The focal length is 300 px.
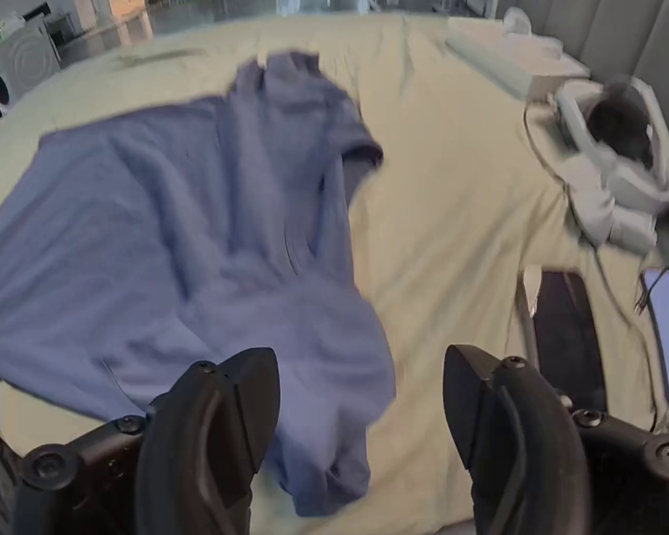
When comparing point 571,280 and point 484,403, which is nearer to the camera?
point 484,403

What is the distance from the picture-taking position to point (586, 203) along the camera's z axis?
0.25m

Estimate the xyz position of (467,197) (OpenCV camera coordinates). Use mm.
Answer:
(140, -71, 287)

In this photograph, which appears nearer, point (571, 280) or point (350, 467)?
point (350, 467)

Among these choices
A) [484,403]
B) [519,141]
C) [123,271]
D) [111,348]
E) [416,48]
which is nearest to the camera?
[484,403]

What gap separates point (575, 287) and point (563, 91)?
13.16 inches

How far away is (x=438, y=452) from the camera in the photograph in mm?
175

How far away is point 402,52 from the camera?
1.610ft

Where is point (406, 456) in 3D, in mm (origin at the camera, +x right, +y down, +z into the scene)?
(45, 130, 176)

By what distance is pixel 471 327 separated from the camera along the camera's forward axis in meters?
0.22

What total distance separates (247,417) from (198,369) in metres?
0.02

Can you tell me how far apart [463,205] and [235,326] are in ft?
0.79

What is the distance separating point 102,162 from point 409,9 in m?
3.49

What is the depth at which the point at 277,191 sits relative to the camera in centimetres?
29.7

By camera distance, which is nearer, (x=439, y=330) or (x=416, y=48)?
(x=439, y=330)

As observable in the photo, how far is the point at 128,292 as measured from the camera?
24.1 cm

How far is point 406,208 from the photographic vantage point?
28.1cm

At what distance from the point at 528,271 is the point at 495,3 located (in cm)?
102.5

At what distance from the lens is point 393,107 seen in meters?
0.38

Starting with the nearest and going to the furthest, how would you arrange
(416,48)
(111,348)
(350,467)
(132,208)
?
(350,467) < (111,348) < (132,208) < (416,48)

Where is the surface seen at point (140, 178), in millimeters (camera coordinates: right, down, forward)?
(-249, -103, 318)

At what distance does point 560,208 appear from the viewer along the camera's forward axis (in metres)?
0.28

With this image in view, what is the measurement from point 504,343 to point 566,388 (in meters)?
0.07
